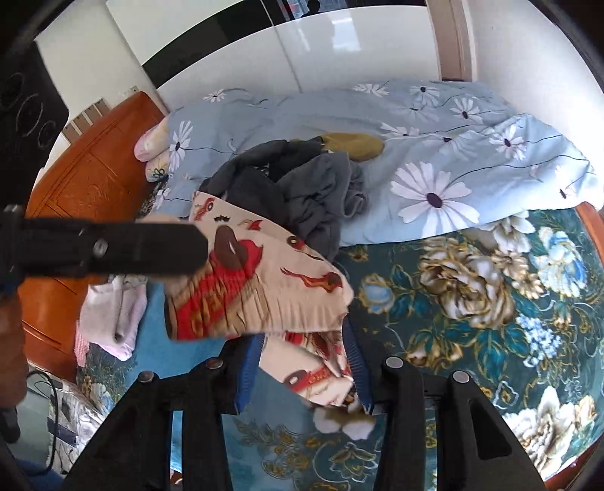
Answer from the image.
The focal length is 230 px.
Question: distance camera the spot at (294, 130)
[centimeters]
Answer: The depth is 78.5 cm.

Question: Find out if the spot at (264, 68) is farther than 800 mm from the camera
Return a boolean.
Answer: True

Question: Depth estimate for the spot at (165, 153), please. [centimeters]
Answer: It's roughly 98.0 cm from the lens.

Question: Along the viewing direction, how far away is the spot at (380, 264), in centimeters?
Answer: 46.5 cm from the camera.

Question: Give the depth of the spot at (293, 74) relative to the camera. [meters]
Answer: Its depth is about 1.113 m.

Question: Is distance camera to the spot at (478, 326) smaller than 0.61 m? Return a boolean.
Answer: True

